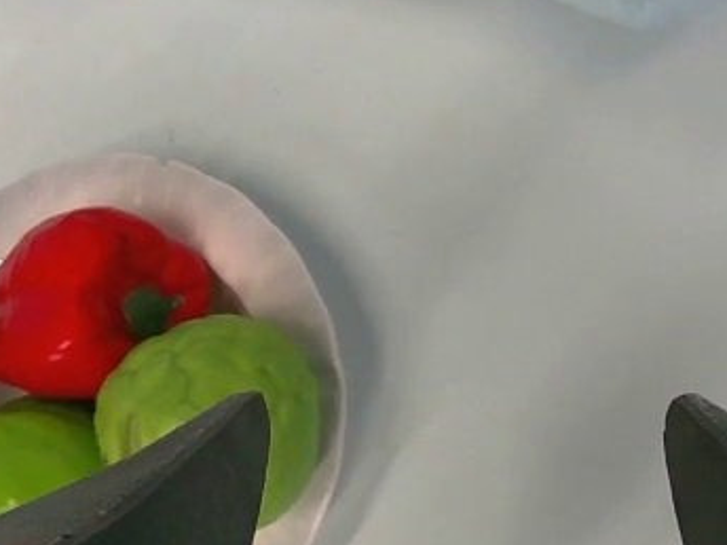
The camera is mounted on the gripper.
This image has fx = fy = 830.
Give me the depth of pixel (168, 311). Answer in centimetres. 31.8 centimetres
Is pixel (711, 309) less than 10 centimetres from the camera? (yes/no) no
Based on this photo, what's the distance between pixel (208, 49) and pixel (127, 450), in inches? 8.5 inches
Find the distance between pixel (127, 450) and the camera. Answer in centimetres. 26.3 centimetres
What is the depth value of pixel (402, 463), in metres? 0.345 metres
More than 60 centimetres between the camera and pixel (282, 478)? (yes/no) no
